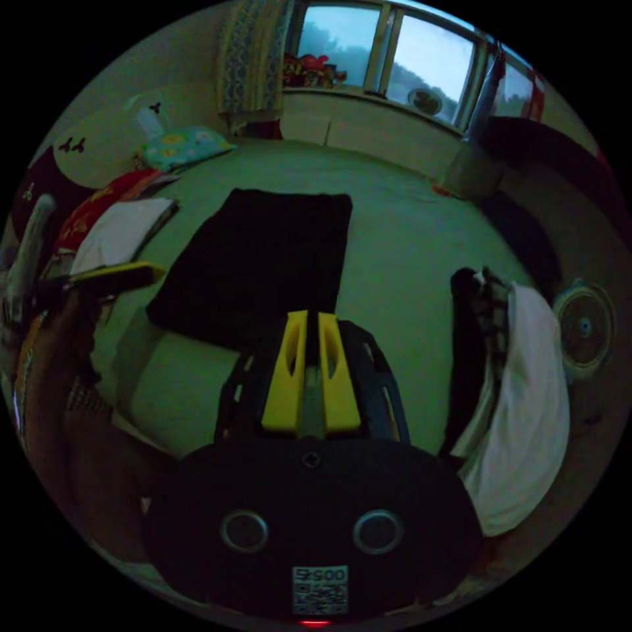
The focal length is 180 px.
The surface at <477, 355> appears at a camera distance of 10.2in.
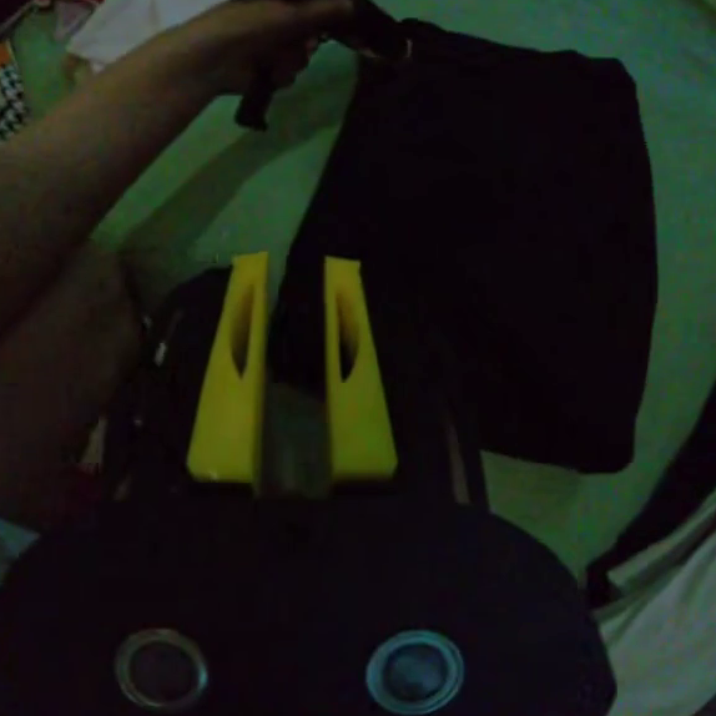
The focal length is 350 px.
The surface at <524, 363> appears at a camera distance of 12.2in.
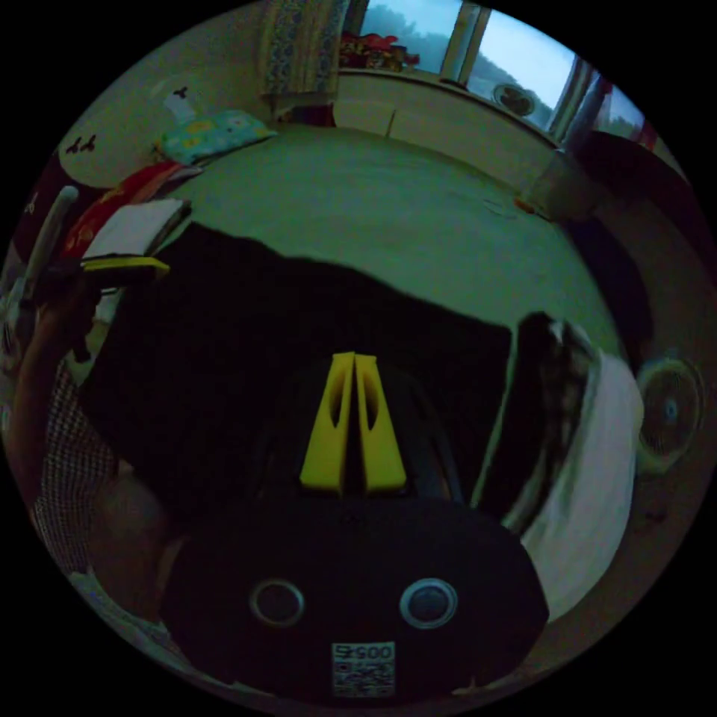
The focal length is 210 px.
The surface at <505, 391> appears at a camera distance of 11.8in.
